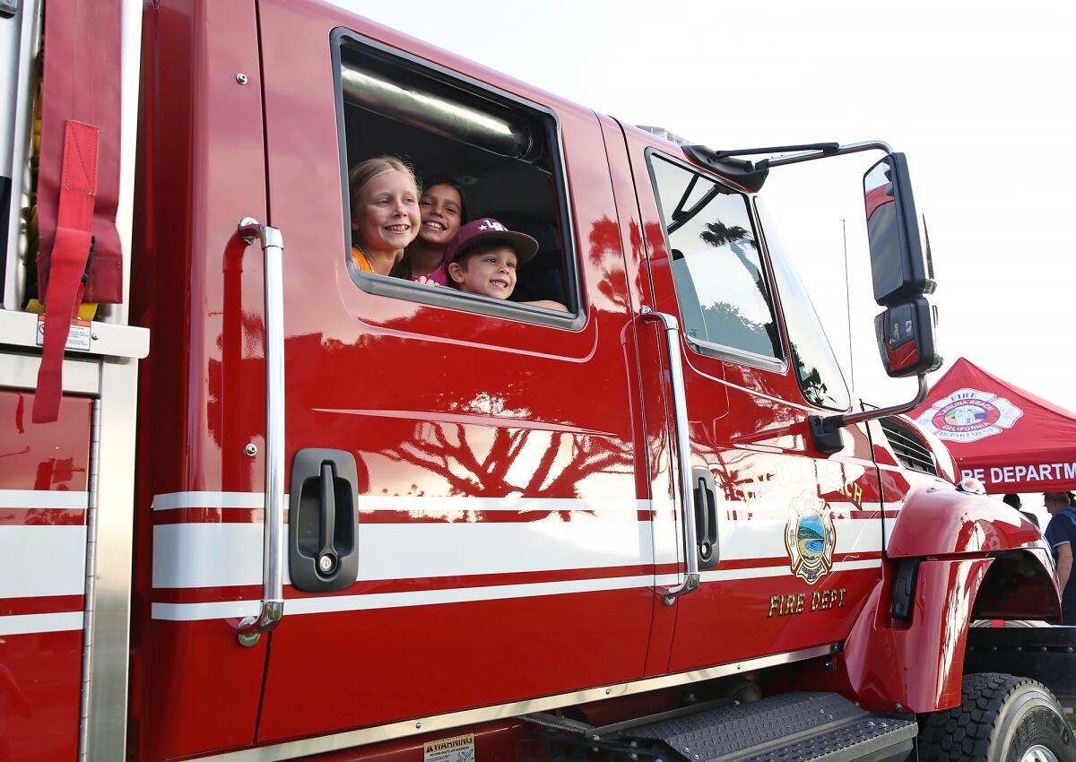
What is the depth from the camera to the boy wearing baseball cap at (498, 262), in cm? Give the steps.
Edge pixels: (448, 283), (567, 307)
Actual size across the line of sight ≈ 34.6 cm
Apparent size = √((567 − 448)² + (307 − 283)²) = 121 px
Focal length ≈ 930 px
Depth = focal length × actual size / apparent size = 930 × 34.6 / 121 = 265.9 cm
